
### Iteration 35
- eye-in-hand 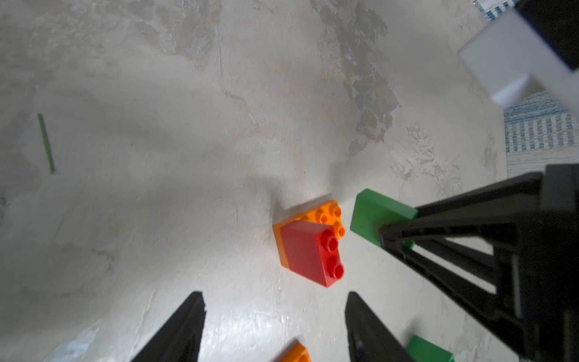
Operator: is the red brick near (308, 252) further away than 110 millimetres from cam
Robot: Yes

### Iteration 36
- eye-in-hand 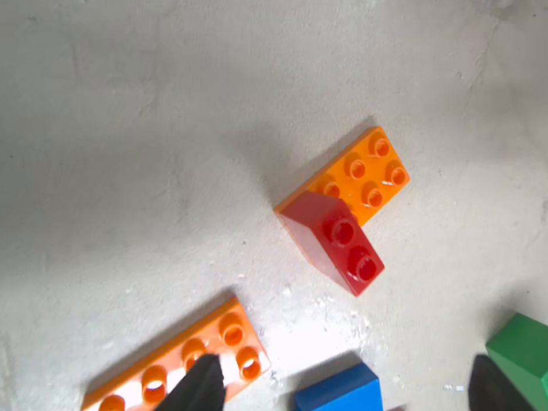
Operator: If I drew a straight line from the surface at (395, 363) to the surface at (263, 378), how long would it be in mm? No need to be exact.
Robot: 69

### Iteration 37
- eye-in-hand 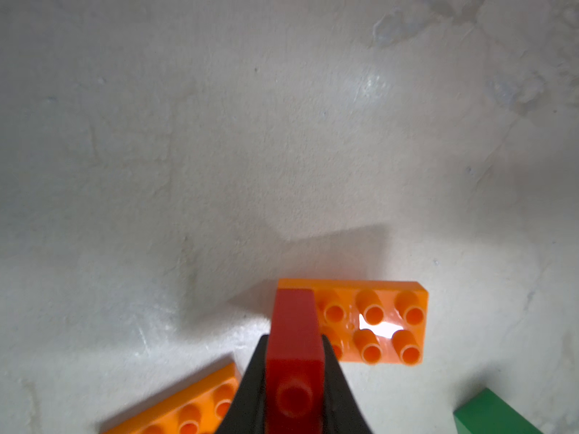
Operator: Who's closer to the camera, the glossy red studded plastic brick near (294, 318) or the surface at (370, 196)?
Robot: glossy red studded plastic brick near (294, 318)

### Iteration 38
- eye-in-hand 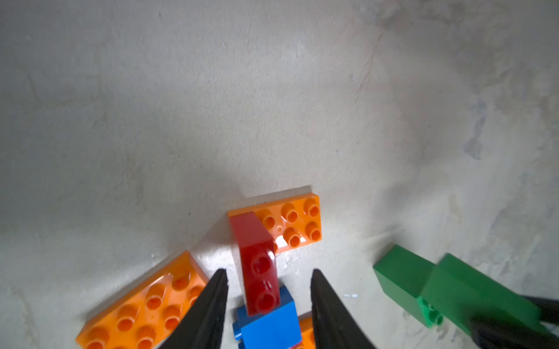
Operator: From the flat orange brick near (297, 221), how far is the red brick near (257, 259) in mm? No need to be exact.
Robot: 53
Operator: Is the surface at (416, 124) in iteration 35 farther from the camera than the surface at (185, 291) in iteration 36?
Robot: Yes
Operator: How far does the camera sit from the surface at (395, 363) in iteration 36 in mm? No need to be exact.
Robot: 203
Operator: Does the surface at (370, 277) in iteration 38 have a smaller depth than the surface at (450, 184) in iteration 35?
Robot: Yes
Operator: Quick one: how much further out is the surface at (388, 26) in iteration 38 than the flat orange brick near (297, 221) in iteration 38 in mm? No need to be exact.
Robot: 20
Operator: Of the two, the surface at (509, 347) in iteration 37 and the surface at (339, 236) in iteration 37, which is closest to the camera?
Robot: surface at (339, 236) in iteration 37
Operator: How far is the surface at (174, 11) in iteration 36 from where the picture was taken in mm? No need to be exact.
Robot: 160
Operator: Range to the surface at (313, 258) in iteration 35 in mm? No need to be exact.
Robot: 141
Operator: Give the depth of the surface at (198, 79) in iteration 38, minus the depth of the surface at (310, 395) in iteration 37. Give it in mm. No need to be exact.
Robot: 49
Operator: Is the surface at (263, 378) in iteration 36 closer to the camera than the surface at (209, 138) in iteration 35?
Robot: No
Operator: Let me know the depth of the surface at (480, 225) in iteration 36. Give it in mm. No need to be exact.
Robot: 210
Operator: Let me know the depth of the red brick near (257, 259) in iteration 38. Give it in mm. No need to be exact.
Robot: 80
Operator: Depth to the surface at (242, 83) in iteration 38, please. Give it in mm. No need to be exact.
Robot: 119
